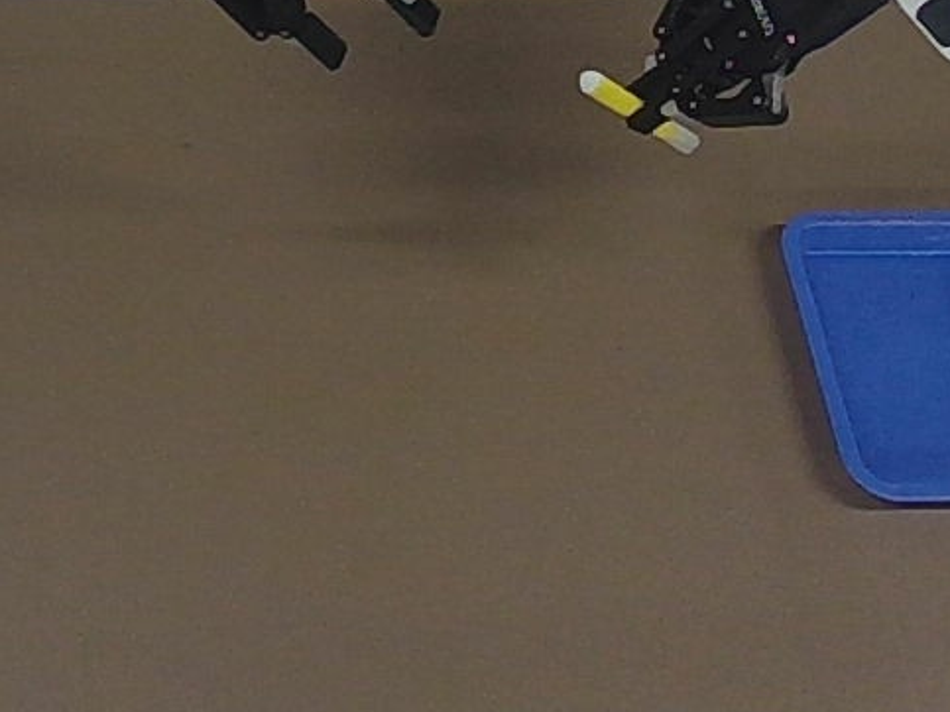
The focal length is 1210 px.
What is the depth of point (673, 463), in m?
0.947
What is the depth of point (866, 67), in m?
1.187
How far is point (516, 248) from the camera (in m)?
1.061
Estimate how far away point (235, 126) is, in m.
1.137
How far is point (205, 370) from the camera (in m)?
0.988
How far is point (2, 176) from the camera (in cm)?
110.0
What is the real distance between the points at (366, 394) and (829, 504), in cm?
36.5
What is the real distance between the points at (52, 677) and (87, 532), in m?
0.107
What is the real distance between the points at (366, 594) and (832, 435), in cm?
38.7
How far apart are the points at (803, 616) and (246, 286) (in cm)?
50.3
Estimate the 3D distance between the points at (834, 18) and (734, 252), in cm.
37.5
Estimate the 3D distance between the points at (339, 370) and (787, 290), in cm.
38.7
